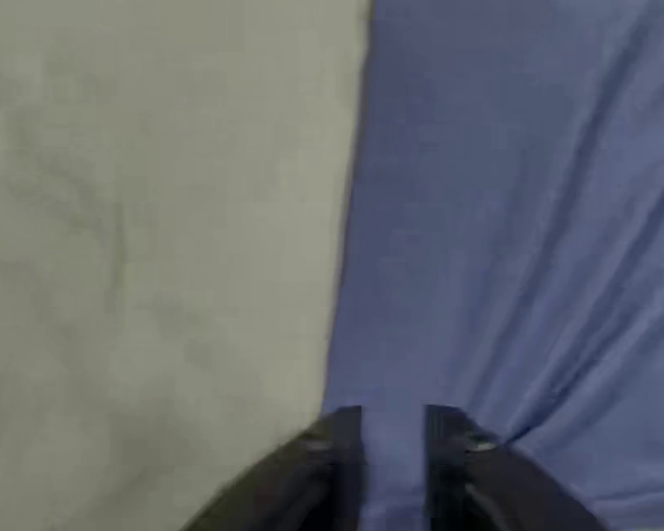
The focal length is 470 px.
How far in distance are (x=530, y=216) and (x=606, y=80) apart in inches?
4.70

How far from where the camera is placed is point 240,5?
0.882 feet

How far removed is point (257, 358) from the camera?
0.656ft

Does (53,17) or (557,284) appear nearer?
(557,284)

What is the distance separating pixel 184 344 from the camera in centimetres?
20.2

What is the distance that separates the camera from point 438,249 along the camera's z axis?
0.211m

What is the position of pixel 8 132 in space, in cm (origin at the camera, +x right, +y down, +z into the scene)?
(-19.2, -7.0, 22.9)

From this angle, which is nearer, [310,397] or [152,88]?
[310,397]

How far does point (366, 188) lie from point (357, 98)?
5.5cm

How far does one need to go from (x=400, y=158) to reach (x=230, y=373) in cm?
13.0

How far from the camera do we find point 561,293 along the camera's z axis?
20.2 cm

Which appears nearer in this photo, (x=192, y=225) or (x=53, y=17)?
(x=192, y=225)

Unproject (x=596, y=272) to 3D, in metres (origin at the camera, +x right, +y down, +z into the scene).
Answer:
(0.127, 0.006, 0.203)

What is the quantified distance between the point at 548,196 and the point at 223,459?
195 millimetres

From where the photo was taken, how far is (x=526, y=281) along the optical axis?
20.4cm

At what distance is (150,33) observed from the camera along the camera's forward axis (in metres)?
0.259

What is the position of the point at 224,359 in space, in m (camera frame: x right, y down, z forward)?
(-0.047, 0.041, 0.200)

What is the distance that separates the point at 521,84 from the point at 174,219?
204 millimetres

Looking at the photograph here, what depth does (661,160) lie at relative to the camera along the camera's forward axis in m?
0.220

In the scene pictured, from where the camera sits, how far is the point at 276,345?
7.94 inches
